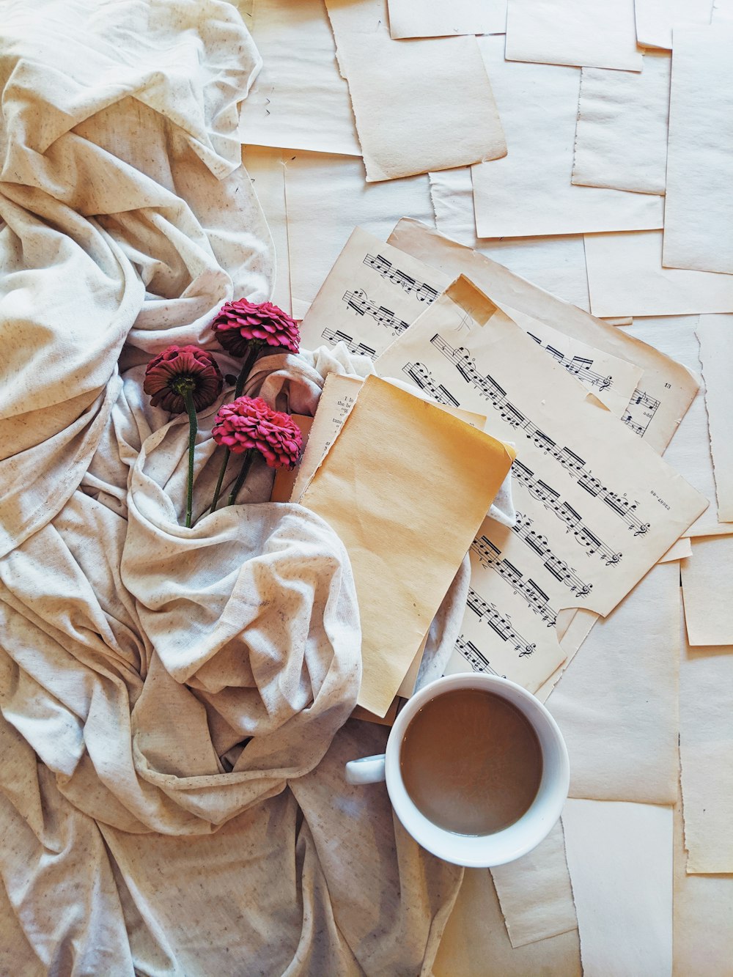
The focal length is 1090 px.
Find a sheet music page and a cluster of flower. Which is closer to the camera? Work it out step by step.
Sheet music page: pixel (554, 487), depth ~ 68.7 cm
Cluster of flower: pixel (205, 385), depth ~ 61.6 cm
Comparison: 61.6 < 68.7
Closer: cluster of flower
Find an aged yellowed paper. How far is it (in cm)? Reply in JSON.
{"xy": [403, 518], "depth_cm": 64.1}
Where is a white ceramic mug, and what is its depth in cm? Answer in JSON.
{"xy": [475, 842], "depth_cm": 58.8}
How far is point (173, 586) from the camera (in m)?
0.607
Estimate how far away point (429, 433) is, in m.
0.650
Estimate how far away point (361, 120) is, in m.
0.741
